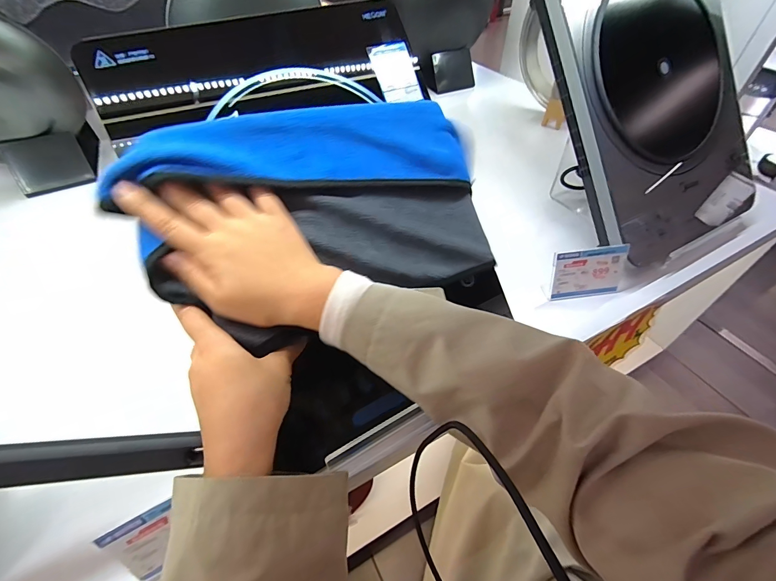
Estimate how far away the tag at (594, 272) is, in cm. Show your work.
Edge pixels: (551, 277), (624, 269)
Physical span ≈ 9.7 cm
Apparent span = sqrt((624 - 551)^2 + (277 - 269)^2) = 73 px
Focal length ≈ 350 px
Depth = focal length * physical span / apparent span = 350 * 9.7 / 73 = 46.5 cm
